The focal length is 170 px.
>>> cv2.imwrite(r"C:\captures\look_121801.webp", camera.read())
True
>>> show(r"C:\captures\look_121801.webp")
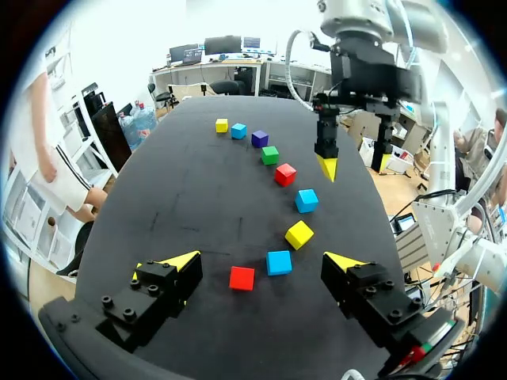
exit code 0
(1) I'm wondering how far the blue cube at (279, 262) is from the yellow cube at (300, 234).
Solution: 2.2 in
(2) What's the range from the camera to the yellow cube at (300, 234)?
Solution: 9.6 in
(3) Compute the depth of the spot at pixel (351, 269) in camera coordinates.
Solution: 2.6 in
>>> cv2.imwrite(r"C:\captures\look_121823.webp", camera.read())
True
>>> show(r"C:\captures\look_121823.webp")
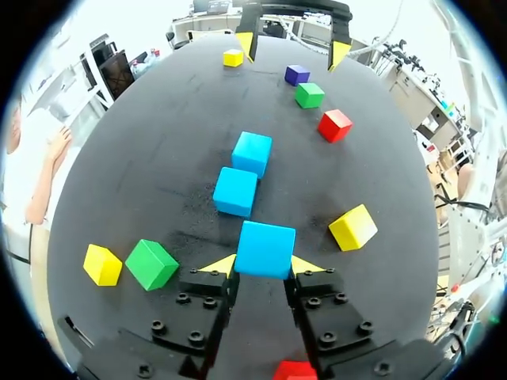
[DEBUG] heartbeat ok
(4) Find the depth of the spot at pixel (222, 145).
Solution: 7.1 in
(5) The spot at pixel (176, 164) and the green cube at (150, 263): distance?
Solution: 4.4 in
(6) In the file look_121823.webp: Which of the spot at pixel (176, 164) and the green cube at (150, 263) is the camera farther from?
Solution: The spot at pixel (176, 164)
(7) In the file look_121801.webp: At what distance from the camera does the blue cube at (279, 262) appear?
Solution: 8.5 in
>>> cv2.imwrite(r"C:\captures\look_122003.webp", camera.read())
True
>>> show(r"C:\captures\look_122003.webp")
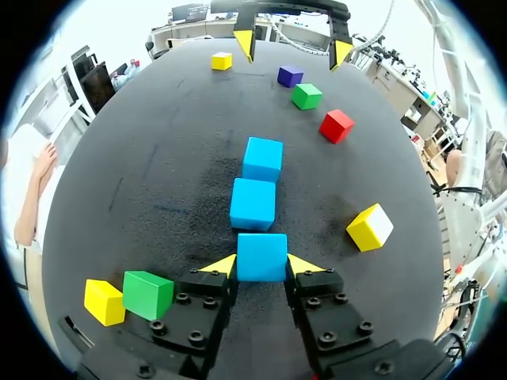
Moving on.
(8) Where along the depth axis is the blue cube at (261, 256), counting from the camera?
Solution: 3.8 in
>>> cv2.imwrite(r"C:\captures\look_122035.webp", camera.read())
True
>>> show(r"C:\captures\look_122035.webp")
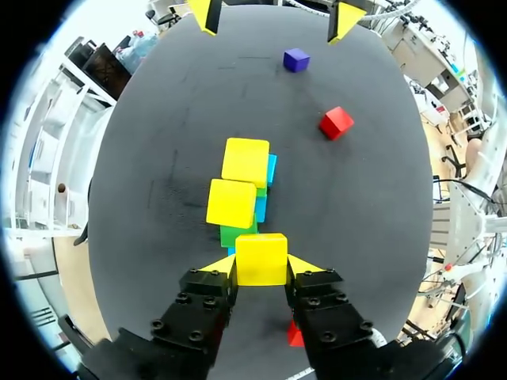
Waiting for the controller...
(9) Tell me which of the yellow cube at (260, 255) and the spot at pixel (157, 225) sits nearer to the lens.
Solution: The yellow cube at (260, 255)
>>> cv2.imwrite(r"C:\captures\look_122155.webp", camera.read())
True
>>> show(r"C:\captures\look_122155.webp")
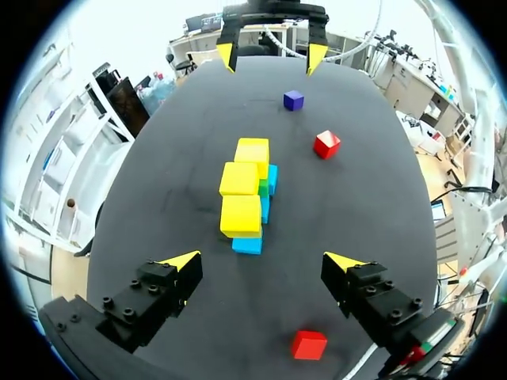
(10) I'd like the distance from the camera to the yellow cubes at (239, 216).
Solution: 5.1 in
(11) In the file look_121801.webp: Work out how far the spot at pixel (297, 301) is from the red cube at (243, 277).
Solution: 3.6 in
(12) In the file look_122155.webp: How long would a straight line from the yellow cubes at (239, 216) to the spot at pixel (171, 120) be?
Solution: 13.5 in
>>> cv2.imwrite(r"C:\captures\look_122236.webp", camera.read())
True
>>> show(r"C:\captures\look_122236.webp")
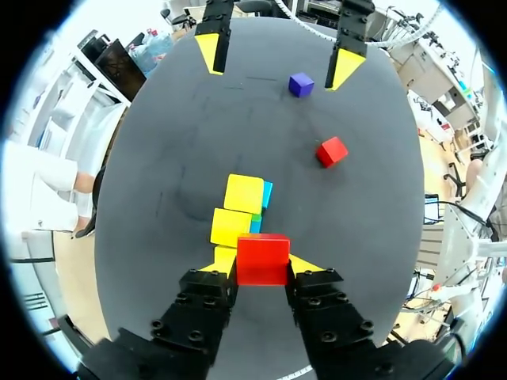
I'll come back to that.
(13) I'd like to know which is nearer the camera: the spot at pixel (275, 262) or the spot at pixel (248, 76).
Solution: The spot at pixel (275, 262)
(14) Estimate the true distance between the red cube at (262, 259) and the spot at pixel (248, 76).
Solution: 12.5 in
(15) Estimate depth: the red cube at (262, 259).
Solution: 3.7 in
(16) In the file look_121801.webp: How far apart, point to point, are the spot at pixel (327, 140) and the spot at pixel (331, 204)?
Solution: 7.3 in
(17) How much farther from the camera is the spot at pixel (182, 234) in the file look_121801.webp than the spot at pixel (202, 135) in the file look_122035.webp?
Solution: 1.8 in
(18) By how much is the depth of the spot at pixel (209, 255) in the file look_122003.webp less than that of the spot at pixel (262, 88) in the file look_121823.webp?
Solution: 4.4 in
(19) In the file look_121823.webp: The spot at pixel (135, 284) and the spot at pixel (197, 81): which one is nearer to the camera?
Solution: The spot at pixel (135, 284)
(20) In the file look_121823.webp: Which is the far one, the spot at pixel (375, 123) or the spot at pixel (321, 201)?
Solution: The spot at pixel (375, 123)
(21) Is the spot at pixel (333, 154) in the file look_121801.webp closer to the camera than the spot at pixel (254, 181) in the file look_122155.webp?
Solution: No
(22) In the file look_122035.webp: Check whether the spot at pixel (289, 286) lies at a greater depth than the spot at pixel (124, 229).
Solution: No
